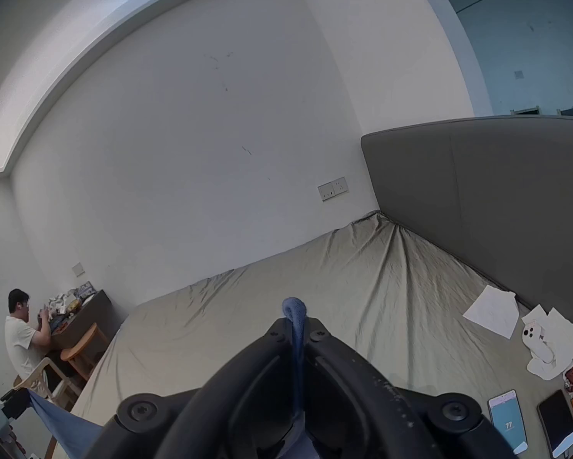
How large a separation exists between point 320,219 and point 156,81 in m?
1.371

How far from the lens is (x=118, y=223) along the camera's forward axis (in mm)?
1253

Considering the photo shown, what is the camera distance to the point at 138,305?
4.796ft

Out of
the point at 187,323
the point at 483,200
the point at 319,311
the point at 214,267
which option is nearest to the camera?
the point at 483,200

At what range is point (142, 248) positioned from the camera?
132.0cm

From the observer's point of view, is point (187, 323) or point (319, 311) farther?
point (187, 323)

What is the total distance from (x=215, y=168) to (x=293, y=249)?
679mm

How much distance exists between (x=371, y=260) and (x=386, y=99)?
73.1 centimetres

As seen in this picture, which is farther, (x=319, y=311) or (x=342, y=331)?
(x=319, y=311)

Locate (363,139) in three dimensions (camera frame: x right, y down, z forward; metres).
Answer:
(0.423, -0.503, 1.099)

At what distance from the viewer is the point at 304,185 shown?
1.270 meters

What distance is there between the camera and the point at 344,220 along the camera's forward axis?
1.352 m

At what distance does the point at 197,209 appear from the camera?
4.165ft

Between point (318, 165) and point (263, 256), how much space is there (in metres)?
0.662

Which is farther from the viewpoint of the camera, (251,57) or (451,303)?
(251,57)

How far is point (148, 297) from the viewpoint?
144.4 centimetres

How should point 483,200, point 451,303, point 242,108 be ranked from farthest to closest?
point 242,108
point 451,303
point 483,200

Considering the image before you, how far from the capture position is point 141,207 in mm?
1237

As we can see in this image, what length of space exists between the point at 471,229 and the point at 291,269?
33.59 inches

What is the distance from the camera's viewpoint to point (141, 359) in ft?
2.685

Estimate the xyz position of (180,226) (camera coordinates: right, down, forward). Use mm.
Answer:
(-676, -20, 1294)

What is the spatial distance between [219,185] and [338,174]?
71.2cm

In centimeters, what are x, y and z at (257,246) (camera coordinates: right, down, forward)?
(-18.4, 10.9, 137.0)
